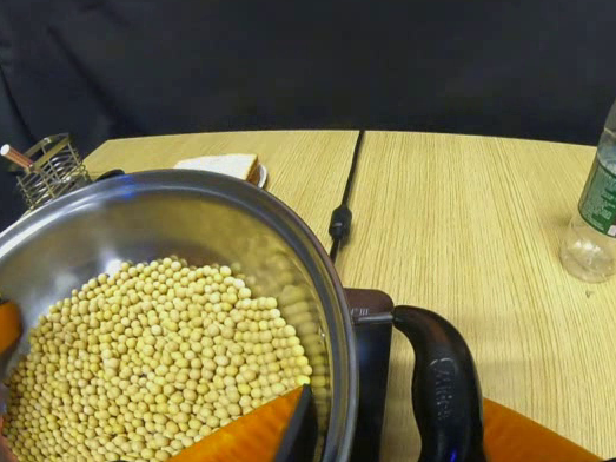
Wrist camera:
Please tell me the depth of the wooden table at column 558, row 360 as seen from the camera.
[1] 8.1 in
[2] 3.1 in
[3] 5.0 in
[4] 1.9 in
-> 1
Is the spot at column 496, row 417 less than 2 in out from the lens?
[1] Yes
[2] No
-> 2
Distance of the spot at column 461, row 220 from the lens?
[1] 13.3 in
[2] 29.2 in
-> 1
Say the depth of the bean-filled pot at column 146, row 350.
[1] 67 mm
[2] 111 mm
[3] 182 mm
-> 3
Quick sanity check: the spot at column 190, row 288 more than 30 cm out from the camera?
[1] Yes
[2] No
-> 2
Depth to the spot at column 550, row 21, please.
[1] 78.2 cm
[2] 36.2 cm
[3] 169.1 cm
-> 2
